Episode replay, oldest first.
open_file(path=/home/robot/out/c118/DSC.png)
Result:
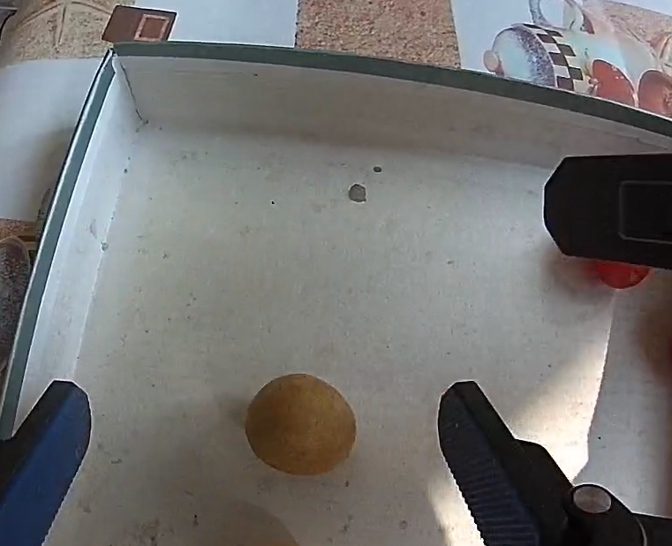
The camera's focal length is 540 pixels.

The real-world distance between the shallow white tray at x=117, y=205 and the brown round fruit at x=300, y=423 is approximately 9 centimeters.
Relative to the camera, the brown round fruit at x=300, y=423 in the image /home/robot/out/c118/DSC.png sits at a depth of 12 centimeters.
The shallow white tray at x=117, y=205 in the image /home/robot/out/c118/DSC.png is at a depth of 16 centimeters.
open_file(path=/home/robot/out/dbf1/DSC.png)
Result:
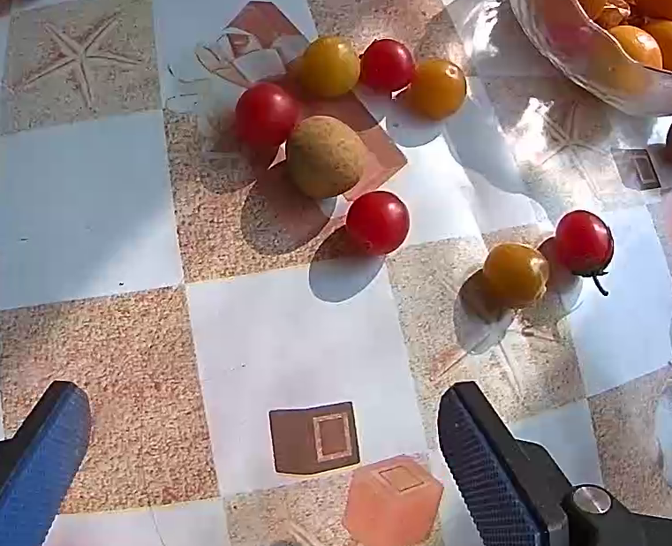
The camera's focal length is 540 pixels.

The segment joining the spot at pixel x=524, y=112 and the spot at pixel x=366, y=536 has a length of 17 centimeters.
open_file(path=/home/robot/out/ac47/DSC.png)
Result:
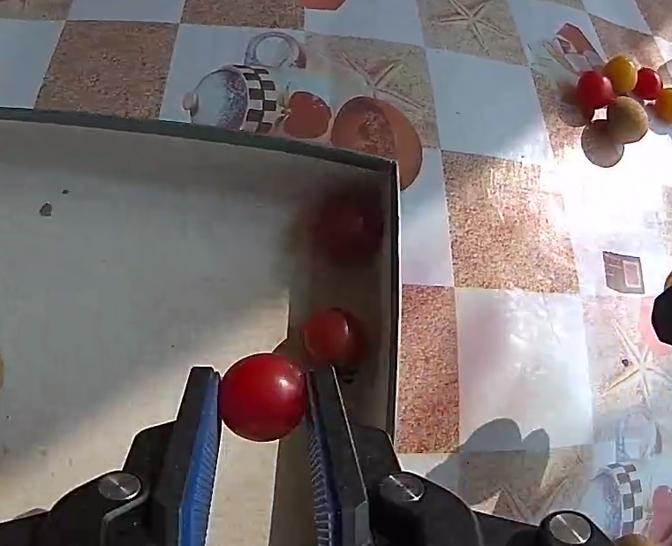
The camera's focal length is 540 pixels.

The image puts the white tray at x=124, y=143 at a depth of 19 centimeters.
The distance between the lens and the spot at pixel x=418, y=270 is 22 centimeters.
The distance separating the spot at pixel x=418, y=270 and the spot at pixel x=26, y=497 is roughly 17 centimeters.
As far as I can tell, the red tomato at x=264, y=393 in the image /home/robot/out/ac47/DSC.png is 11 centimeters from the camera.
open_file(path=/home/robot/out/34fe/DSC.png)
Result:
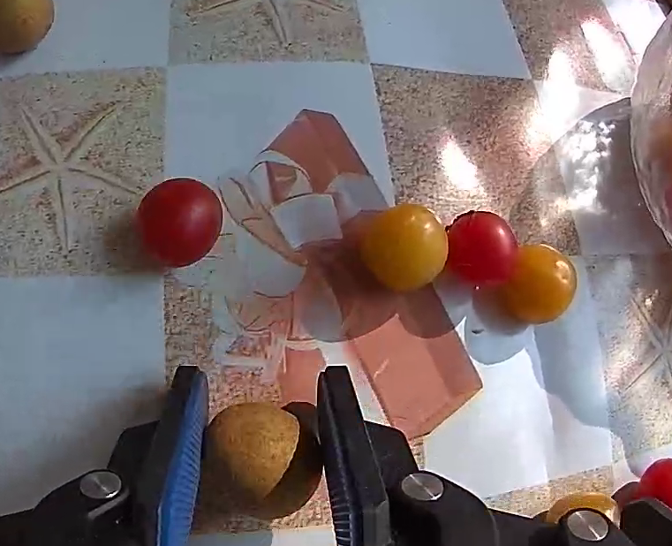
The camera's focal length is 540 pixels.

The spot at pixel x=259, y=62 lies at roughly 16 centimeters from the camera.
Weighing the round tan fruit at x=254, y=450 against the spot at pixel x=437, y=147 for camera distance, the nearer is the round tan fruit at x=254, y=450.
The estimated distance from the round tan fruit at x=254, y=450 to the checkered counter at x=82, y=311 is 6 centimeters.
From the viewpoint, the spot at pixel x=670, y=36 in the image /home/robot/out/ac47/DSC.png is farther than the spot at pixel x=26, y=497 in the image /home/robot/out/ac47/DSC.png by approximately 18 centimeters.
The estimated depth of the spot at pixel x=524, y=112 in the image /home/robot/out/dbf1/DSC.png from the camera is 21 centimeters.
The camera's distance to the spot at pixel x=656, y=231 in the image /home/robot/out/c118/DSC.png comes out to 8 centimeters.
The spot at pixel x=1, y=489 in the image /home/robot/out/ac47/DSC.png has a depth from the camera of 15 centimeters.
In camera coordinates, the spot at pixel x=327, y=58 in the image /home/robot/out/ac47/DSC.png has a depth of 25 centimeters.
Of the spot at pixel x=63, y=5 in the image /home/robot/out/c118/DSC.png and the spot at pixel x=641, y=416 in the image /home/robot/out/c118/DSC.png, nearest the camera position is the spot at pixel x=641, y=416 in the image /home/robot/out/c118/DSC.png.
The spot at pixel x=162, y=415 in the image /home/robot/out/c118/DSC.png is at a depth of 14 centimeters.
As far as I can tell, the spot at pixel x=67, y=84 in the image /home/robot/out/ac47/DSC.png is 22 centimeters from the camera.
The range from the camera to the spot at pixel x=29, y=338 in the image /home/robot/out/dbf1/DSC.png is 15 centimeters.
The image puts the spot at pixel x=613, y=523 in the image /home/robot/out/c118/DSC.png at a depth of 7 centimeters.
